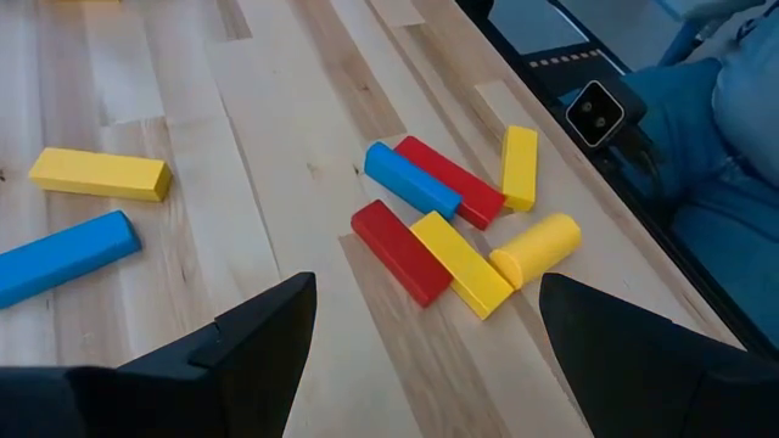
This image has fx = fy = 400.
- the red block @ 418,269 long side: 0.07 m
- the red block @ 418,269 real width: 0.03 m
